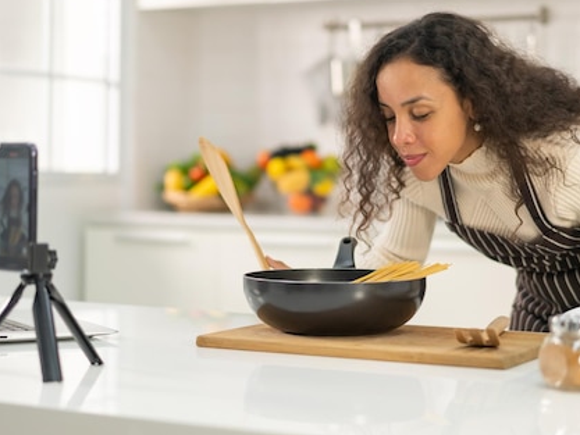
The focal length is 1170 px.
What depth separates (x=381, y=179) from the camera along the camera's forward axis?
2.24 metres

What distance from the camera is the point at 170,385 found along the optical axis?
1303mm

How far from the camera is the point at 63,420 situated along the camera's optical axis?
116 cm

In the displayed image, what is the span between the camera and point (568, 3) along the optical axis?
166 inches

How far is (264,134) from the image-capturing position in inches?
192

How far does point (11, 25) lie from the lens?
4232mm

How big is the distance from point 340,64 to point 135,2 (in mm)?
865

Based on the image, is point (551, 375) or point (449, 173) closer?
point (551, 375)

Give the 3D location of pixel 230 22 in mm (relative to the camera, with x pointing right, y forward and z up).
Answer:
(-253, 4945, 825)

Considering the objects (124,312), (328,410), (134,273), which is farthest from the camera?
(134,273)

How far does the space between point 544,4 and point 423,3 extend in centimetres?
47

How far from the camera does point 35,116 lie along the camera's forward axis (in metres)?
4.36

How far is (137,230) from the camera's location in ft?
14.4

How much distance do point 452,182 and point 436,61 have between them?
0.99 ft

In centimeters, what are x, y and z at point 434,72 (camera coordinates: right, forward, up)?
(25, 201, 25)

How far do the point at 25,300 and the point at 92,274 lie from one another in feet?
7.45

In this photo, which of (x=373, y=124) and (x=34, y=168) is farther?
(x=373, y=124)

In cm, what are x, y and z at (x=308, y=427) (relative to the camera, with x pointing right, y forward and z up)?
(2, 108, -19)

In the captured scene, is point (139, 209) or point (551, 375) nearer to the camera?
point (551, 375)

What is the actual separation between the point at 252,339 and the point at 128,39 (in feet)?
10.7

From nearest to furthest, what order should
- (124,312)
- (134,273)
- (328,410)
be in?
(328,410)
(124,312)
(134,273)

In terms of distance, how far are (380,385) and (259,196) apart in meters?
3.53

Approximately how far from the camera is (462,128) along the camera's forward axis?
2.06 m
